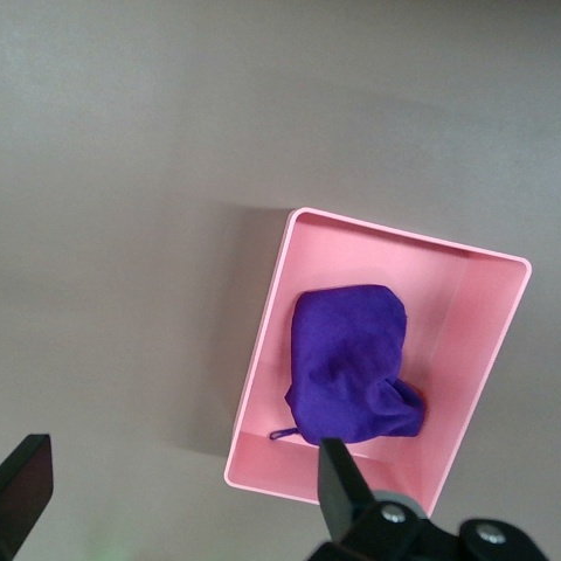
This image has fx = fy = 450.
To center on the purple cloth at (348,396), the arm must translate right.
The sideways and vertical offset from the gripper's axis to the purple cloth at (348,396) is 17.2 centimetres to the right and 12.6 centimetres down.
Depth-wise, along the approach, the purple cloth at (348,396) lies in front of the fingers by 37.8 centimetres.
